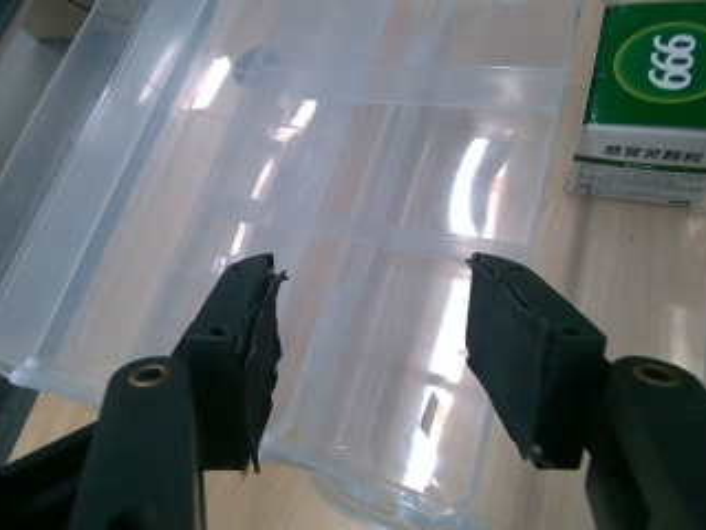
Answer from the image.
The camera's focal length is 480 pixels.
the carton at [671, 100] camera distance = 25.7 centimeters
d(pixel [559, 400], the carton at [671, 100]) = 24.9 centimeters
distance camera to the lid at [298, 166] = 41.5 centimeters
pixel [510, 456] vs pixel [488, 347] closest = Pixel [488, 347]
